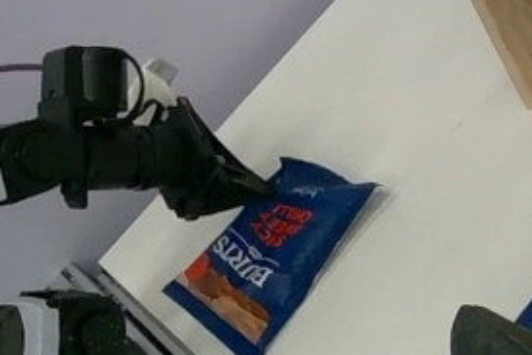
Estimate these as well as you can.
The actual length of the blue chips bag at (245,288) is close to 19 cm.
